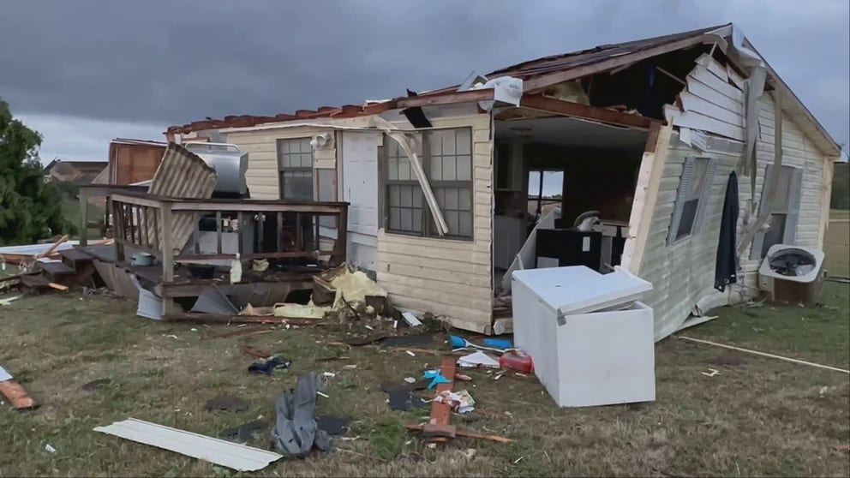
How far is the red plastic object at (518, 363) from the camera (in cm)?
542.6
